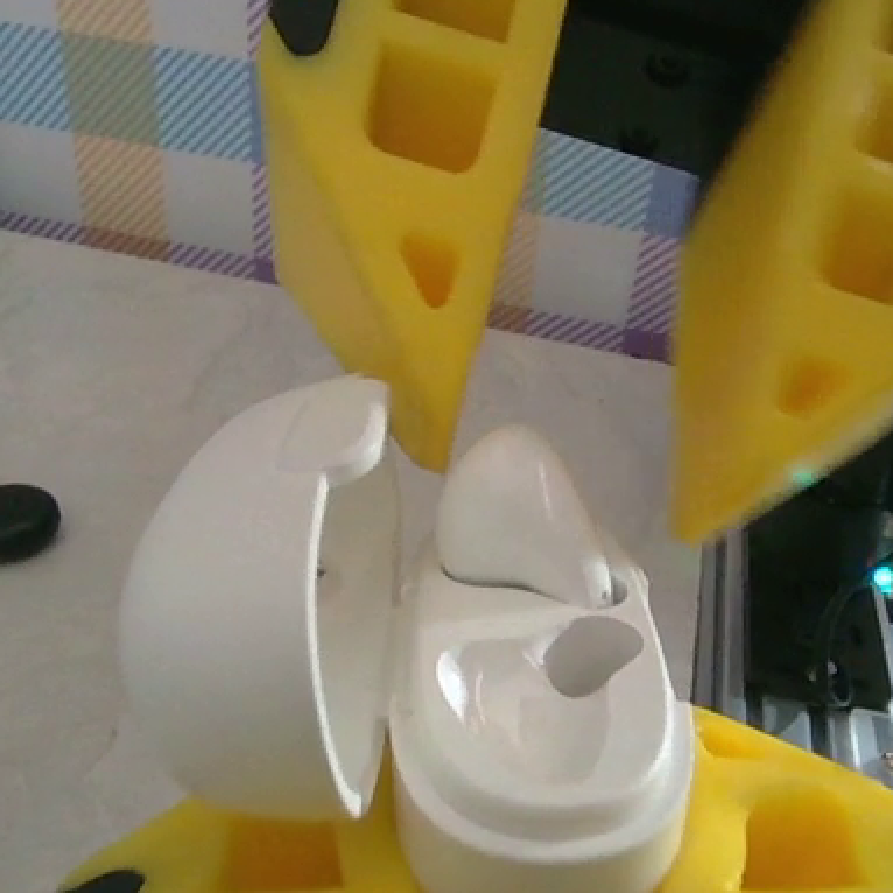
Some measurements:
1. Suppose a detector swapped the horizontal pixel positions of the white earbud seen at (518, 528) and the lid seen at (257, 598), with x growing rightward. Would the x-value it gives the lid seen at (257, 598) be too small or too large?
too large
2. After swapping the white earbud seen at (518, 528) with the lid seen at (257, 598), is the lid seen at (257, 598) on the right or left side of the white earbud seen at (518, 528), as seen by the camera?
right
